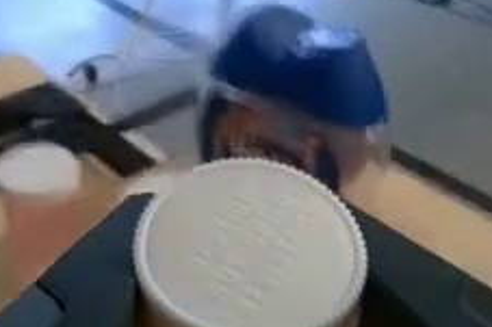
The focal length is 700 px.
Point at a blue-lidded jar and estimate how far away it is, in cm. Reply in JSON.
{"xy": [295, 107], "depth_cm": 23.9}
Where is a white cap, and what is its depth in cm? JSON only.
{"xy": [248, 239], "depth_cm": 8.1}
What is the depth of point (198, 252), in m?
0.080
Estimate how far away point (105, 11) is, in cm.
279.9
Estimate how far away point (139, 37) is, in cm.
262.3
